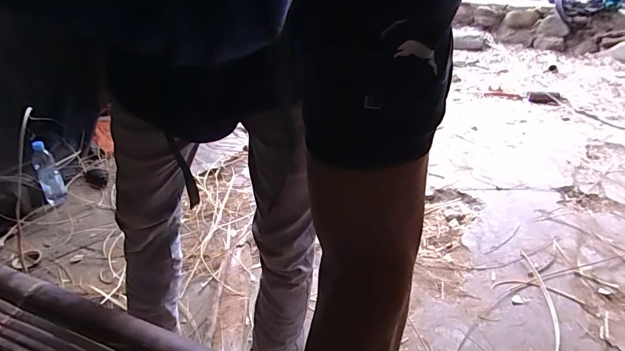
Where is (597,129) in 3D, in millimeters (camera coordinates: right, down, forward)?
(1568, -250, 2175)

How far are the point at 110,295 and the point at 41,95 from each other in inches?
40.80

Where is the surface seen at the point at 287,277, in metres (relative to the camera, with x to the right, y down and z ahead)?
(-0.044, 0.173, 0.650)

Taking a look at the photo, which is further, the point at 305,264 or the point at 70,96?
the point at 70,96

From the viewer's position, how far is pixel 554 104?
7.926 feet

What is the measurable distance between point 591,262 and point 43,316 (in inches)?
57.91

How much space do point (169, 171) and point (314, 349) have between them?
1.662ft

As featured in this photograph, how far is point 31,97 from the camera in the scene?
5.125 ft

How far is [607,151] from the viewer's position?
1865 mm

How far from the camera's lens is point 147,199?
2.265ft

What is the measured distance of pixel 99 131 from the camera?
166.9 cm

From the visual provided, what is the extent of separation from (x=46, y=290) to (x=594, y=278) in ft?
4.630

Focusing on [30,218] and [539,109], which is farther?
[539,109]

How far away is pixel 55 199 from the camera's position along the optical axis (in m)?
1.340

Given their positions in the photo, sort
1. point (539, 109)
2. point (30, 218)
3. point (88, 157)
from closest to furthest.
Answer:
point (30, 218), point (88, 157), point (539, 109)

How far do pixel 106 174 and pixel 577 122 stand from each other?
242.7cm

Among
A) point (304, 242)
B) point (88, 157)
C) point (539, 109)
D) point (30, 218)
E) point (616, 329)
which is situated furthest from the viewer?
point (539, 109)

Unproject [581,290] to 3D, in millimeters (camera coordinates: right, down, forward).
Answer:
(788, 338, 1149)

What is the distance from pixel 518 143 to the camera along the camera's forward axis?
1.910m

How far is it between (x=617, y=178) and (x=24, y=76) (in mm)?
2488

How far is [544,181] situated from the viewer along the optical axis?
1685 millimetres

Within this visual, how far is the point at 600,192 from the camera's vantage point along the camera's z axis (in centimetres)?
157.9
